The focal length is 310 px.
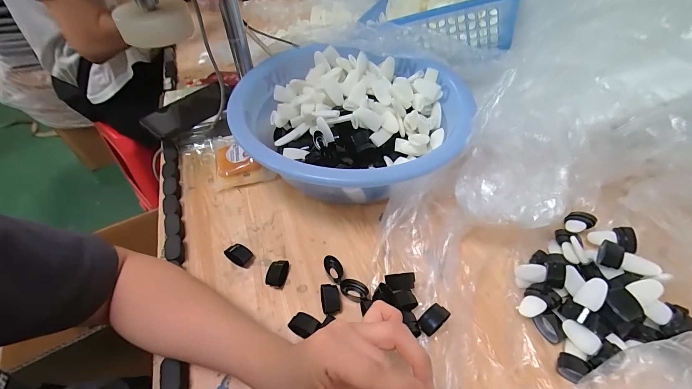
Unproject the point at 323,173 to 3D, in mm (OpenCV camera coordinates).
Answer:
(-25, -24, 351)

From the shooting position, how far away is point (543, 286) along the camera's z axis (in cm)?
35.9

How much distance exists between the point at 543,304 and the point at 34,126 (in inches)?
99.55

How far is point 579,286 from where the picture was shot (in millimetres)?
342

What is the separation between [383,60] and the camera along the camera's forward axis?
0.565 metres

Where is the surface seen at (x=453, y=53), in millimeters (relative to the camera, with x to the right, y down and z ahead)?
(190, -250, 551)

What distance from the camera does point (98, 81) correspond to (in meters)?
0.747

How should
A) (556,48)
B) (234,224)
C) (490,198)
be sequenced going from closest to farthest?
(490,198), (234,224), (556,48)

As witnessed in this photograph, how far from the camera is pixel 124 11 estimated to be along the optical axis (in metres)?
0.429

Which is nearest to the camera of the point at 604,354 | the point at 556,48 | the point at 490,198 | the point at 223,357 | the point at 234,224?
the point at 223,357

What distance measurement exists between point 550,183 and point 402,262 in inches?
7.58

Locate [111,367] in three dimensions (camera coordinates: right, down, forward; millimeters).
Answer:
(-331, 244, 440)

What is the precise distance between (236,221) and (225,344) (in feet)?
0.692

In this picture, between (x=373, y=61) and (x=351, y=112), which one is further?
(x=373, y=61)

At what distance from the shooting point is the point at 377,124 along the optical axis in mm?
497

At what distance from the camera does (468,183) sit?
39.5 cm

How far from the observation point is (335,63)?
0.560m

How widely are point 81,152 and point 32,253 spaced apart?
5.104 ft

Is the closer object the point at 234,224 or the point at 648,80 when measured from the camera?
the point at 234,224

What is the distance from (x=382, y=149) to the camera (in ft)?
1.618

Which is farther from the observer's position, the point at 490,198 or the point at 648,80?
the point at 648,80

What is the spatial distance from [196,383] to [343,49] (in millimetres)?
535

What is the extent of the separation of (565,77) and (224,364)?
59.4 cm
